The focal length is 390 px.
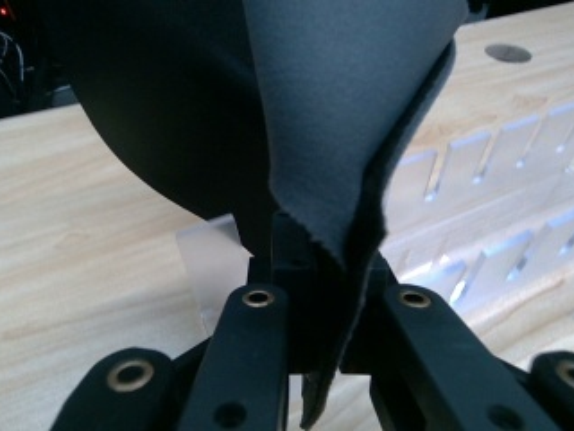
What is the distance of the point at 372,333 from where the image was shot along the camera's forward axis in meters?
0.081

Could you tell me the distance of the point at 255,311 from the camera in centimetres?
7.1

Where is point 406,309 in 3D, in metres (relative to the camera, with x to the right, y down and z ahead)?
(0.022, 0.018, 0.073)

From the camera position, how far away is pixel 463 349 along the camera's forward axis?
0.062 meters

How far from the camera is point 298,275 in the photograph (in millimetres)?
81

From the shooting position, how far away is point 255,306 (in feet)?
0.238

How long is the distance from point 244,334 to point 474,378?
0.035 m

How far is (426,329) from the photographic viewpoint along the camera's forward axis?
67 mm

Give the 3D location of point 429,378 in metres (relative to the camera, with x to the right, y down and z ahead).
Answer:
(0.020, 0.023, 0.056)

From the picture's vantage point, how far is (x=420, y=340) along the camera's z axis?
6.4 centimetres

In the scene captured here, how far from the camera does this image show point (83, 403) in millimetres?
52

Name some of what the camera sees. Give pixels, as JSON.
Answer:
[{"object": "dark grey cloth", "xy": [334, 117]}]

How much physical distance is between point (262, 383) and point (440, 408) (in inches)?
0.96
